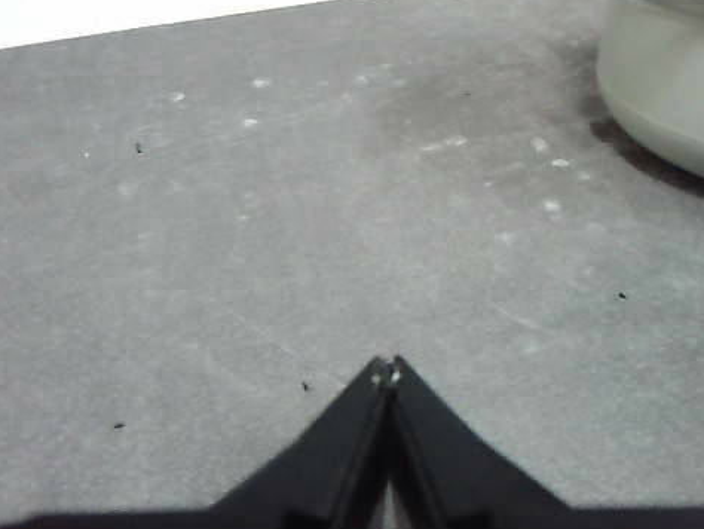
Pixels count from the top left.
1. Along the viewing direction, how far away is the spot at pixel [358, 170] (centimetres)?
40.9 centimetres
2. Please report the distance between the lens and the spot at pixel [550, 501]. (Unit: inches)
3.2 inches
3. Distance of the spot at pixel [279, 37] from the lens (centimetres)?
61.5 centimetres
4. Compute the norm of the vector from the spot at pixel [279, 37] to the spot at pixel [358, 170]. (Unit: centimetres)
26.4 centimetres
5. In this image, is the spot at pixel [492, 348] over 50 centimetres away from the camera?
no
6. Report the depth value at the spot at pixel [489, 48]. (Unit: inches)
21.7 inches
